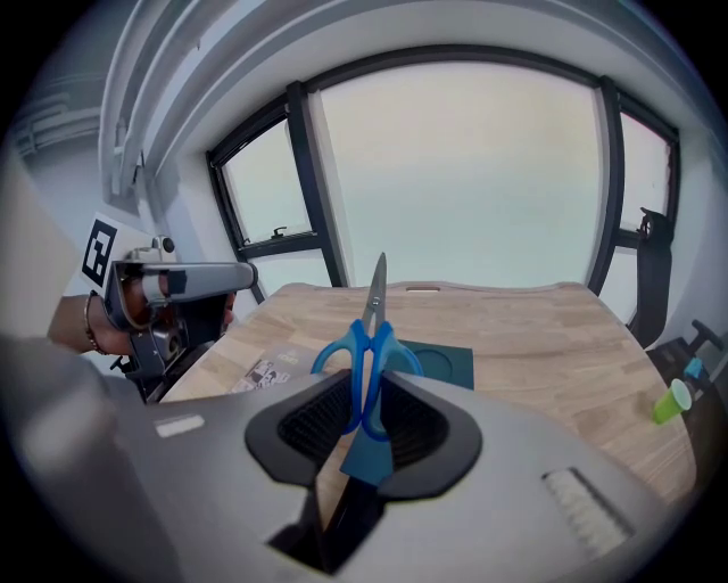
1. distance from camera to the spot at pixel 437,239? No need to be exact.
Looks like 0.85 m.
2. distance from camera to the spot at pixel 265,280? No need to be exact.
Looks like 1.39 m.
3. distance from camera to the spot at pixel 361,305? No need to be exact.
Looks like 0.58 m.
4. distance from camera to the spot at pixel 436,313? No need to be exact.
Looks like 0.48 m.
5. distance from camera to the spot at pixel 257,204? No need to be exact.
Looks like 1.07 m.
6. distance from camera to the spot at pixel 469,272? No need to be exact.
Looks like 0.89 m.
